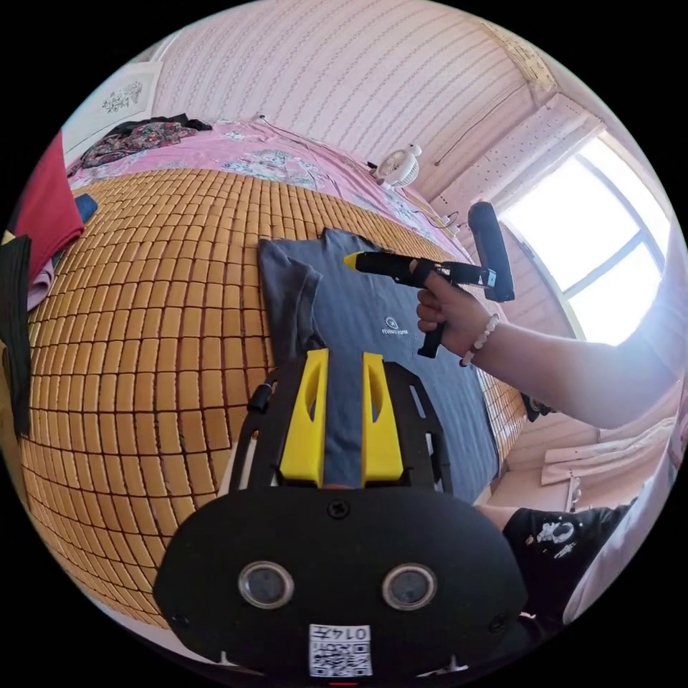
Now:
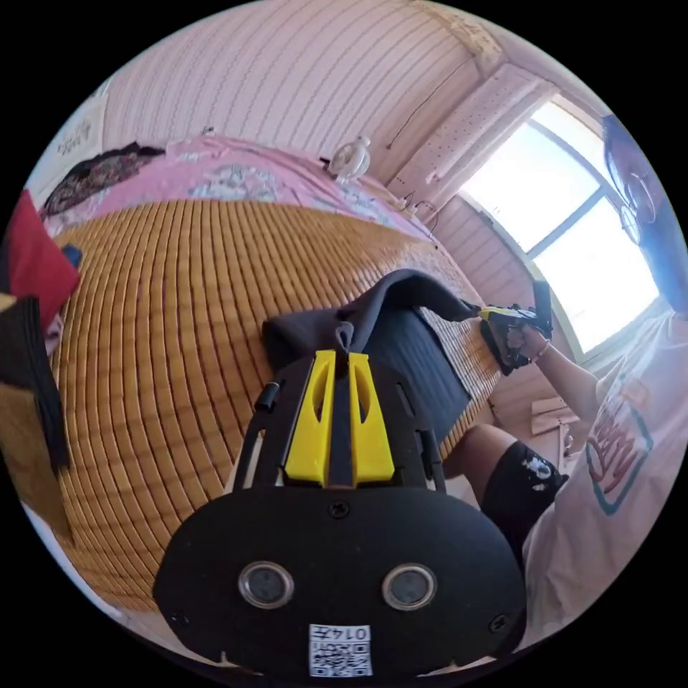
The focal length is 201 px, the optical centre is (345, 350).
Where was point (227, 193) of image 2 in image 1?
[265, 173]
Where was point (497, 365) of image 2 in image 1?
[524, 409]
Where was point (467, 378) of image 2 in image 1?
[496, 421]
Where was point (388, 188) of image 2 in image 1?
[431, 205]
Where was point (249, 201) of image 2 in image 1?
[287, 184]
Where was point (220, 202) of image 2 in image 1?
[255, 179]
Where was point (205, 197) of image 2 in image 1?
[240, 172]
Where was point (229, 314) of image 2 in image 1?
[229, 298]
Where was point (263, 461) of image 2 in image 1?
on the gripper
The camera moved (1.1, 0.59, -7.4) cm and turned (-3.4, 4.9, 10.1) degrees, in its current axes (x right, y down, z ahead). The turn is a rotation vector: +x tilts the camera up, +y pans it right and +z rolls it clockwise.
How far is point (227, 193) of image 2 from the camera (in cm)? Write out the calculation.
Match in image 1: (265, 173)
Lens distortion: too large to triangulate
Depth ≈ 40.3 cm
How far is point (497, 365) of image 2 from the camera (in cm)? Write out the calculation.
Match in image 1: (524, 409)
Lens distortion: too large to triangulate
Depth ≈ 66.4 cm
